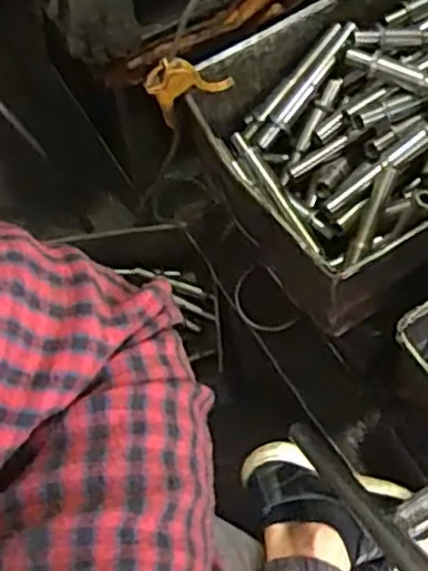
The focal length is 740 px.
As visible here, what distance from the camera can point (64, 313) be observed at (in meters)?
0.270

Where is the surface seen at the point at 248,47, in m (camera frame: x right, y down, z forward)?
(0.042, -0.279, 0.845)

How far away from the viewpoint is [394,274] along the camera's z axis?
30.34 inches

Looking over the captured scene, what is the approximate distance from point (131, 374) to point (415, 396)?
65.9 cm

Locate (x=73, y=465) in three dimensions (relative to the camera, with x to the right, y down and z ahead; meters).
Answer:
(-0.045, 0.058, 0.253)

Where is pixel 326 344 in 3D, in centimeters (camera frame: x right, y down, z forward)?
(15.6, 7.8, 100.6)

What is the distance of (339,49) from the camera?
86.7 cm

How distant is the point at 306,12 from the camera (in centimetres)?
86.0

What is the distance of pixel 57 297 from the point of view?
27.3cm

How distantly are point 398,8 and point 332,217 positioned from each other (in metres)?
0.316

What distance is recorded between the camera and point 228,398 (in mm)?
1331

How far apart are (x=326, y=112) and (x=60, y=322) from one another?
2.230ft

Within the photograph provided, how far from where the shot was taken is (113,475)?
0.254 meters

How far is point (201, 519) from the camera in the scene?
273mm

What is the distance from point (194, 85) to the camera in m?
0.832

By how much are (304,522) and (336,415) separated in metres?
0.256

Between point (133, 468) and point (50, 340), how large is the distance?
52 mm
